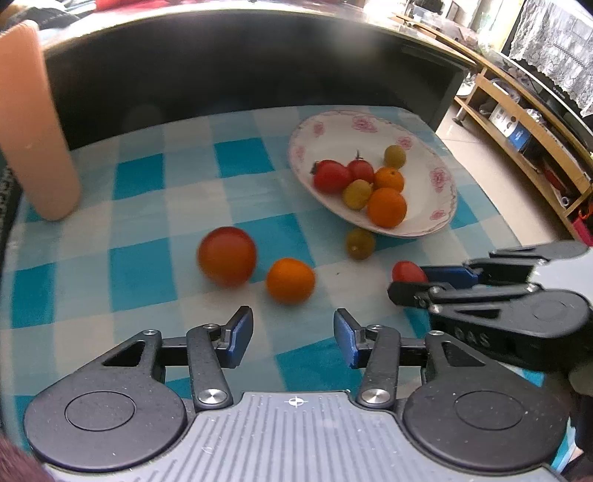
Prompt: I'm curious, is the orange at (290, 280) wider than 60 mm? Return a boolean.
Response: false

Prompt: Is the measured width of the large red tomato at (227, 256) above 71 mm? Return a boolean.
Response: false

